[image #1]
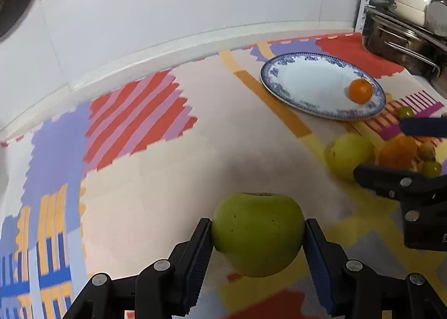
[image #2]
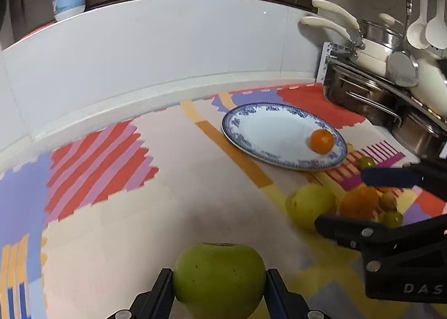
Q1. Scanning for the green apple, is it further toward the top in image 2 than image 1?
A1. no

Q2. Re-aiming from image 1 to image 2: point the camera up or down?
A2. up

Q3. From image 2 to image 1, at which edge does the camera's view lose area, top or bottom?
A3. top

